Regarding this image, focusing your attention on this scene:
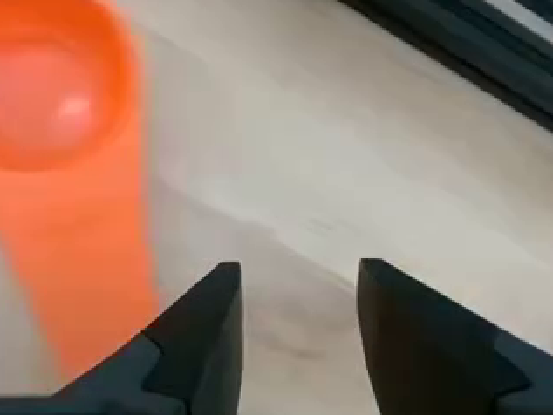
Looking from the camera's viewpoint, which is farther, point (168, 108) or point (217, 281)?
point (168, 108)

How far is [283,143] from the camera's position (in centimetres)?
20.0

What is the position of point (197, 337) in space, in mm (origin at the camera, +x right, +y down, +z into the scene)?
(-10, 17, 73)

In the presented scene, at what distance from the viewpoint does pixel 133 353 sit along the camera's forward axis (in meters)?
0.07

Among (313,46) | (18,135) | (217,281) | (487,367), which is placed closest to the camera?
(487,367)

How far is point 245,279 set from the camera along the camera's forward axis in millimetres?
188

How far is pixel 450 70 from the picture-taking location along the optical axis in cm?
22.4

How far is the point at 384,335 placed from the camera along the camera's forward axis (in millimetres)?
91

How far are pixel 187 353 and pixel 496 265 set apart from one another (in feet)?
0.57

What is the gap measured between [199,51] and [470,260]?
12.4cm

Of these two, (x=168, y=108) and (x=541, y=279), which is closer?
(x=168, y=108)

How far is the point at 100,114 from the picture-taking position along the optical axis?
0.16m

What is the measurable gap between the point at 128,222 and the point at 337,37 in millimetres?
109

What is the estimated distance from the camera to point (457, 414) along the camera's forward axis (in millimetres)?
68

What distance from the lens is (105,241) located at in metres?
0.16

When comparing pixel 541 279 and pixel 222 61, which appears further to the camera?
pixel 541 279

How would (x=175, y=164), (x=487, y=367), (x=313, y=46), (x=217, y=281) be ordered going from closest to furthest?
(x=487, y=367) → (x=217, y=281) → (x=175, y=164) → (x=313, y=46)

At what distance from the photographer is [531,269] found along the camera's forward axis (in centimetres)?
21.9

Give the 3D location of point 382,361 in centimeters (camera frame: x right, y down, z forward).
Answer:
(1.7, 2.5, 9.3)

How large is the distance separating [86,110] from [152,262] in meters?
0.05

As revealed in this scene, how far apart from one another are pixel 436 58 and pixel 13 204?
16.3cm

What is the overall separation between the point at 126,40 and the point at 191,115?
0.04 meters

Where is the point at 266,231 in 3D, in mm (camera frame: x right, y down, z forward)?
(-4, 8, 192)
